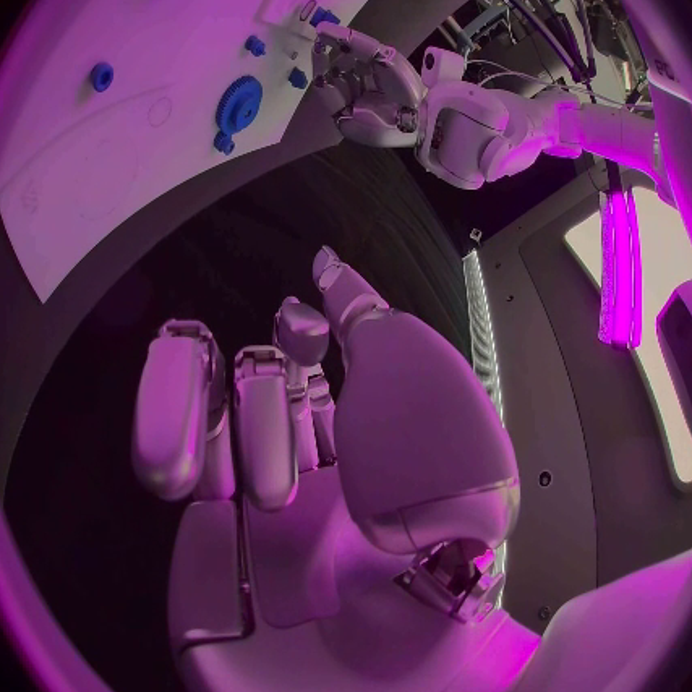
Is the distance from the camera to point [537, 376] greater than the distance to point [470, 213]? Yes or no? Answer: no
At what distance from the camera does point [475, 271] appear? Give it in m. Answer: 2.29
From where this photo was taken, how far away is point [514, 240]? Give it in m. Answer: 2.02
